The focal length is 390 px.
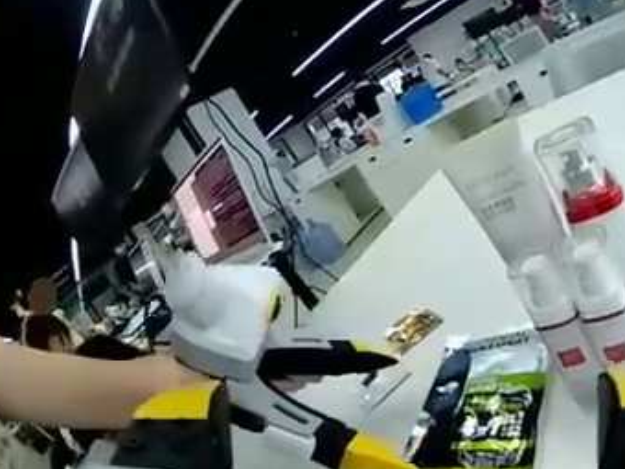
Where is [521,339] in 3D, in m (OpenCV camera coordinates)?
(0.175, 0.095, 0.291)

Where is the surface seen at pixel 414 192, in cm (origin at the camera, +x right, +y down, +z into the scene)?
(78.6, -32.9, 291.5)

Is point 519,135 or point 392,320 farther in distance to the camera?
point 392,320

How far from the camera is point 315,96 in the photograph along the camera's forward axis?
5.031 meters

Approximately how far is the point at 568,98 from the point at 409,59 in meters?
4.385

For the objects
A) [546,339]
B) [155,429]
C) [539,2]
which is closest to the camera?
[155,429]

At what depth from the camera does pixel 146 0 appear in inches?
20.50

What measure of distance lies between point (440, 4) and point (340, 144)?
2.648 m

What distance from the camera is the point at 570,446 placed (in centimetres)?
17.5

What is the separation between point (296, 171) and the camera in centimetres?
395.3

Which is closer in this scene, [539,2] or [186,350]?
[186,350]

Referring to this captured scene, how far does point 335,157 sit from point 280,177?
614 millimetres

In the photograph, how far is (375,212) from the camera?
153.21 inches

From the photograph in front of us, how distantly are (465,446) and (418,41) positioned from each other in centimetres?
558.6

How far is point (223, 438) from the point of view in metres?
0.097

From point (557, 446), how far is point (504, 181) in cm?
17.7

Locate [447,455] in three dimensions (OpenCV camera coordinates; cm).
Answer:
(9.0, 16.7, 24.2)

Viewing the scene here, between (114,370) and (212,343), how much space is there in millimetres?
97

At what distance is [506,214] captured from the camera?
21.3cm

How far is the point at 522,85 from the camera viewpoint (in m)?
1.960

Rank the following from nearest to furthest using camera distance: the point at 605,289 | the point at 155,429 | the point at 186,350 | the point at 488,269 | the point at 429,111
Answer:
the point at 155,429
the point at 605,289
the point at 186,350
the point at 488,269
the point at 429,111

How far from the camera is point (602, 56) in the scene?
33.29 inches

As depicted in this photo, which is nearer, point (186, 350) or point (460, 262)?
point (186, 350)
